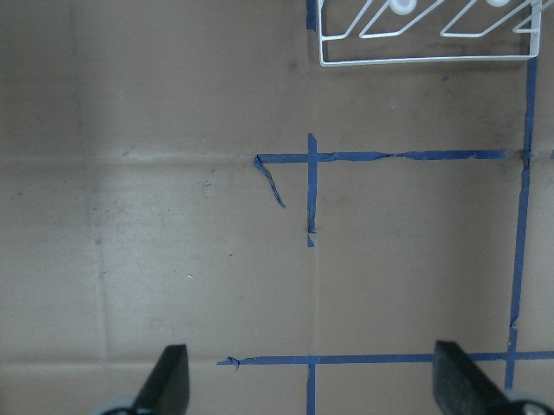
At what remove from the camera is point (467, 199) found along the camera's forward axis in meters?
0.46

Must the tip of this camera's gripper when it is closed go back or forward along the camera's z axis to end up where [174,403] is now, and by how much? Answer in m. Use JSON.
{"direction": "back", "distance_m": 0.033}

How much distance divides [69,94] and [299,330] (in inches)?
14.62

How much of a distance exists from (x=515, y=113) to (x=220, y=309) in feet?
1.31

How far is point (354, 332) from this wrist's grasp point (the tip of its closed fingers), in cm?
33.9

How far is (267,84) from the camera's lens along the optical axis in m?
0.44

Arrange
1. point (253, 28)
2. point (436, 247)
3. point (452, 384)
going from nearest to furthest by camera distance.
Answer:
point (452, 384), point (253, 28), point (436, 247)

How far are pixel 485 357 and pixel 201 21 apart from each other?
0.51 metres

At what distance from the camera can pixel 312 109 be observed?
1.444 ft

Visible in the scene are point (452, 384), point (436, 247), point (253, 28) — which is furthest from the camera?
point (436, 247)

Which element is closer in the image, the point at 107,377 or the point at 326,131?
the point at 326,131

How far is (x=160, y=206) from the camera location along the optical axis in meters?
0.46

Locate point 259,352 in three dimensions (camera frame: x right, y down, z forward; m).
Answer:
(-0.023, 0.173, 0.482)

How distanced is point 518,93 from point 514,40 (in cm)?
5.7

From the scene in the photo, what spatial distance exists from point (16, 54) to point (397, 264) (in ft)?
1.58

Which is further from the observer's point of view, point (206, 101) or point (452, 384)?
point (206, 101)

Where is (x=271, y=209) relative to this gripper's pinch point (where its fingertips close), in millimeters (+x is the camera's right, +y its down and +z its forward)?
(-20, -55, 296)

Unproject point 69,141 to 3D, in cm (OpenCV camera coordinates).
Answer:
(-23.1, -7.3, 44.4)

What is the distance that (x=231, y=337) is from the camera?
0.48m

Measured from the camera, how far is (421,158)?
448 millimetres

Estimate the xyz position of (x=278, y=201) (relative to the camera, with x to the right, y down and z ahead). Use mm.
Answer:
(-1, -6, 455)

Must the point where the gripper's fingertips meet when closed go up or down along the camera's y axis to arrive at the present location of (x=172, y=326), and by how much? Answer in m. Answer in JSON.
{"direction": "down", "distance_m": 0.083}

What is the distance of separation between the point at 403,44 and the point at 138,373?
485 mm

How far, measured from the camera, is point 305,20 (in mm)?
427

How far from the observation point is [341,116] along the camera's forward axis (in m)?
0.44

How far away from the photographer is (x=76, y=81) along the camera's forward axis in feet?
1.43

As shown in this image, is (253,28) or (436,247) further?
(436,247)
